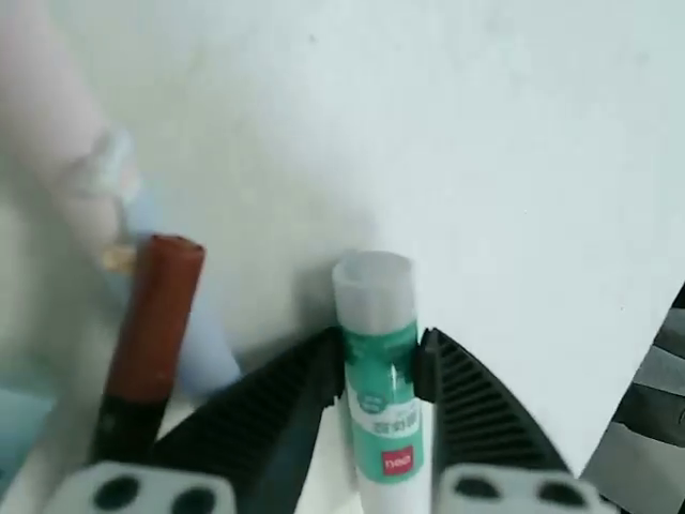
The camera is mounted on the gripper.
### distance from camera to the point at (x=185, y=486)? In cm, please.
Maybe 7.7 centimetres.

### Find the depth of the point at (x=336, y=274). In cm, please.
Its depth is about 12.7 centimetres.

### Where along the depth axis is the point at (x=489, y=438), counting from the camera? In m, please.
It's about 0.089 metres away.

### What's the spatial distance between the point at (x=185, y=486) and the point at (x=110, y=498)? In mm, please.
I get 11 millimetres.

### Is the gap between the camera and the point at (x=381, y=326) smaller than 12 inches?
Yes.

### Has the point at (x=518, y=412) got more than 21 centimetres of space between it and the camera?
No.

